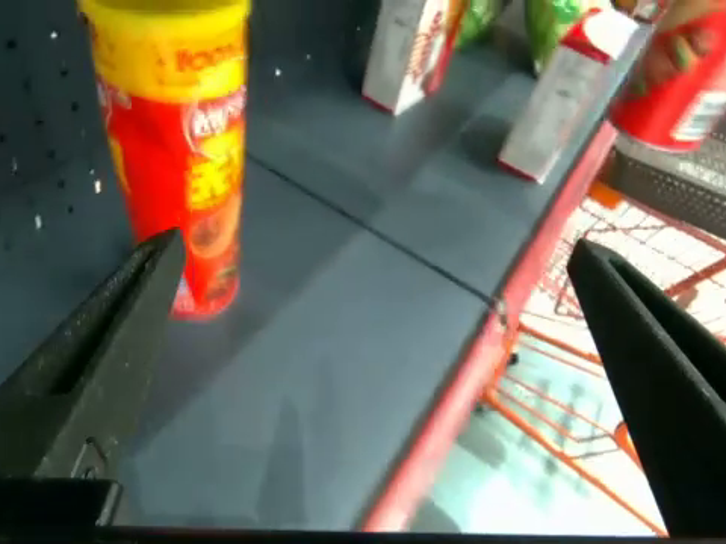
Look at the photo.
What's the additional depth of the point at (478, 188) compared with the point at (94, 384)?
43.2 cm
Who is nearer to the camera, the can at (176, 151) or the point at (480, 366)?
the can at (176, 151)
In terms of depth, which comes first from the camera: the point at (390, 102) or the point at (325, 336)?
the point at (325, 336)
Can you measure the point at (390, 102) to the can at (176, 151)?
36.1 cm
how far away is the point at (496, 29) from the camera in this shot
77.5 cm
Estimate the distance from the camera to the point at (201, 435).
28.9 cm
